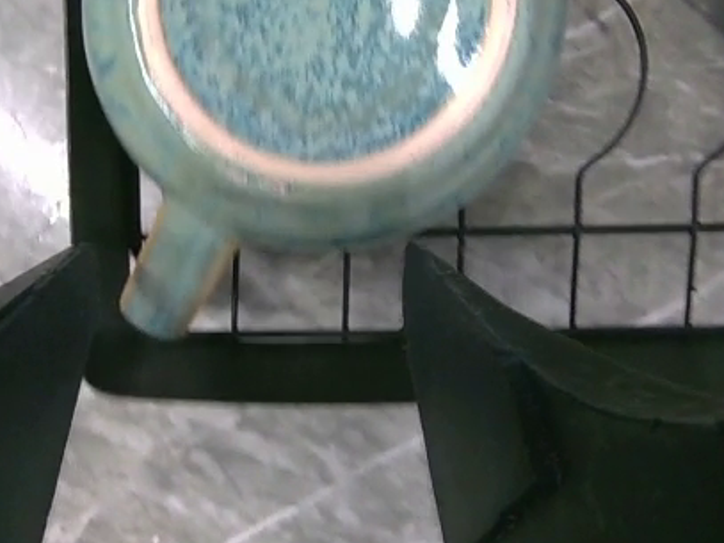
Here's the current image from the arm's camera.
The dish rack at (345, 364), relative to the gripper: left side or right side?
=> right
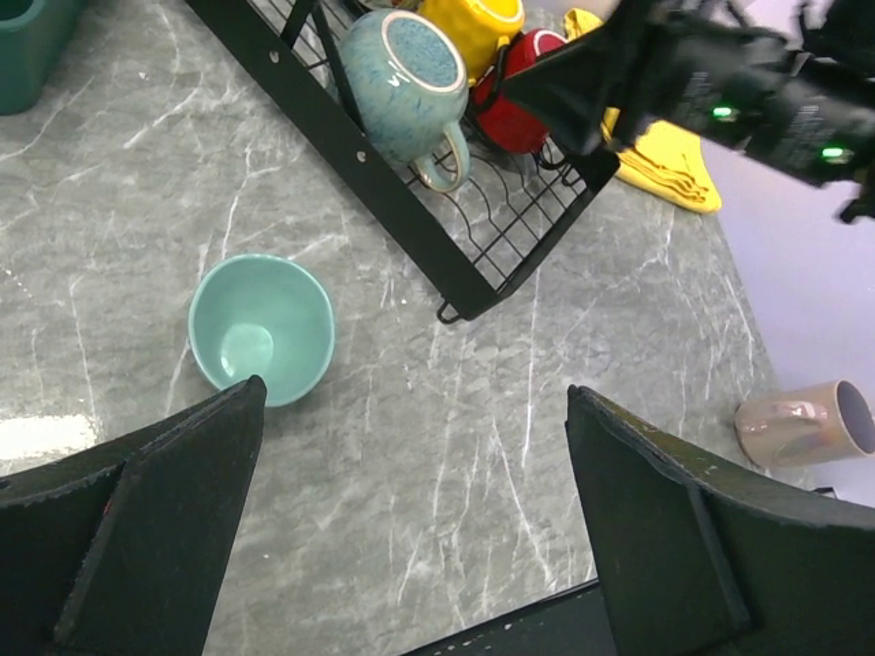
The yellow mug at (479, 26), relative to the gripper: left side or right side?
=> right
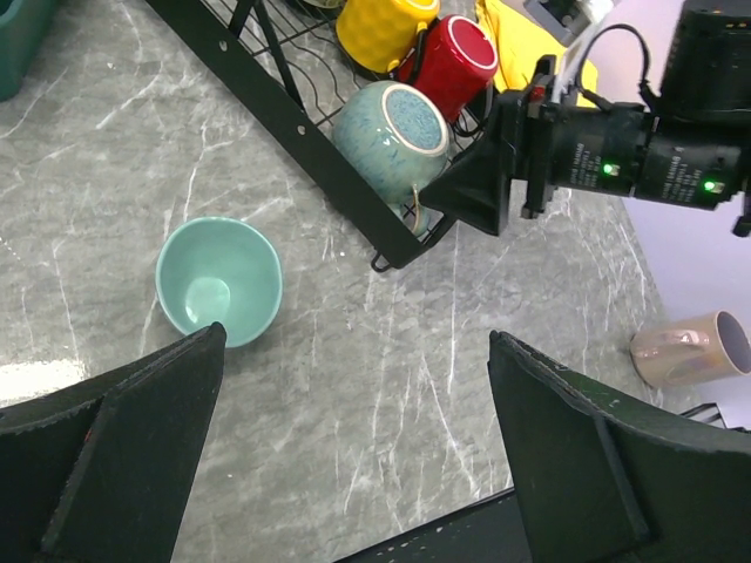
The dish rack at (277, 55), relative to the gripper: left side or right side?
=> left
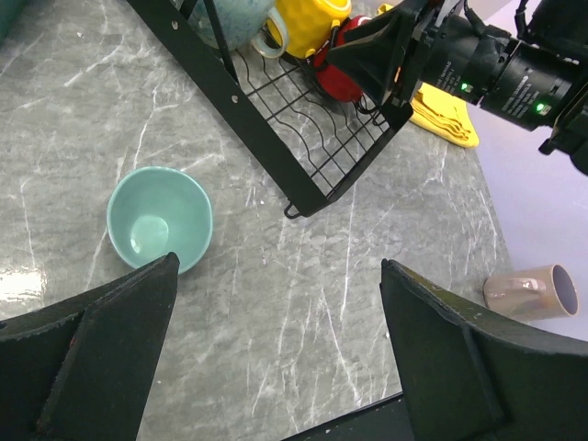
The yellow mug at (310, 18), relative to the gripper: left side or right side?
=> right
